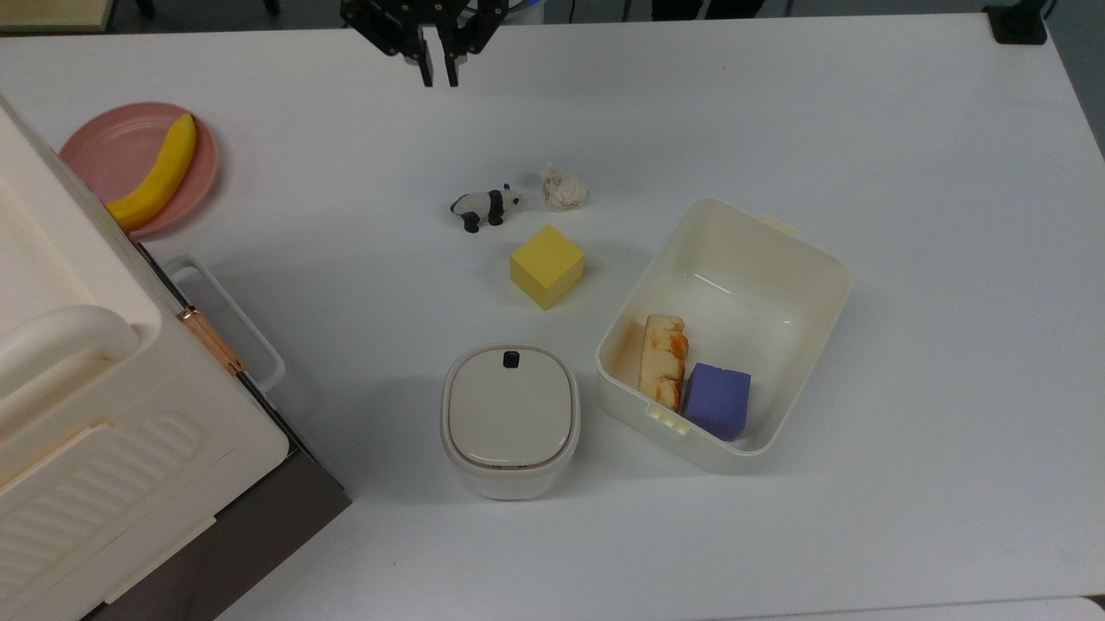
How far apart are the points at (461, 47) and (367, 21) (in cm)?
7.9
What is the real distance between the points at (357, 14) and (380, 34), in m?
0.025
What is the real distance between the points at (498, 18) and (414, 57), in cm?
8.4
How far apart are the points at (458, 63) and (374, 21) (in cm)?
8.0
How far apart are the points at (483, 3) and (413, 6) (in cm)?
5.4
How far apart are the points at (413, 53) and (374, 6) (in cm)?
4.8
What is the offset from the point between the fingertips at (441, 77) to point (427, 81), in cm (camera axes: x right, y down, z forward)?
-1.1, 0.7, -1.1
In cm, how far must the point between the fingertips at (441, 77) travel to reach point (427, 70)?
2.3
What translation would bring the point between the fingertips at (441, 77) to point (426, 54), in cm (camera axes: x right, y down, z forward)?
-1.0, -1.3, -2.0
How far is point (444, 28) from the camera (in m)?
0.607
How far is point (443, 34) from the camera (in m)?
0.615
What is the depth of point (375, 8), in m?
0.620
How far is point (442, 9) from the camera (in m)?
0.586
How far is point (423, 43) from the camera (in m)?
0.654
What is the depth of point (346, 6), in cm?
59.4
